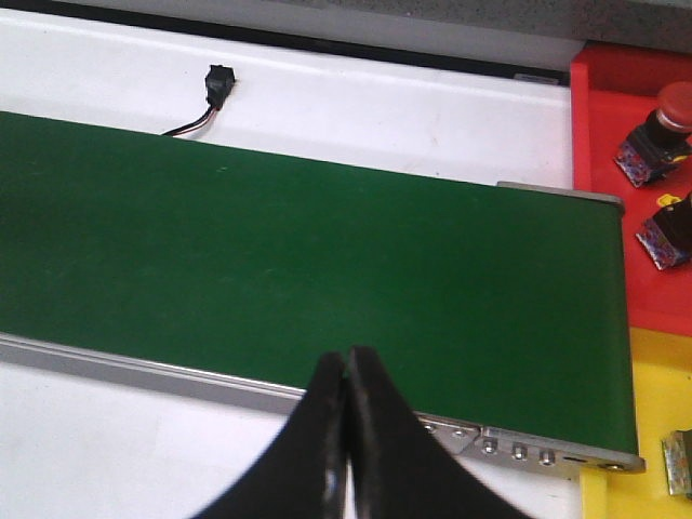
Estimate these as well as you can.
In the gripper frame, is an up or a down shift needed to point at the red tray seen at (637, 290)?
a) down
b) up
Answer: a) down
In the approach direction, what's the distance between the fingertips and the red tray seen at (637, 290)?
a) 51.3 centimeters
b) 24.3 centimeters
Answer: b) 24.3 centimeters
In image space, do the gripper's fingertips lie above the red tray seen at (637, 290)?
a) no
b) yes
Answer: a) no
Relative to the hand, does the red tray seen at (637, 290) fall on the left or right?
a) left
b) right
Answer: b) right
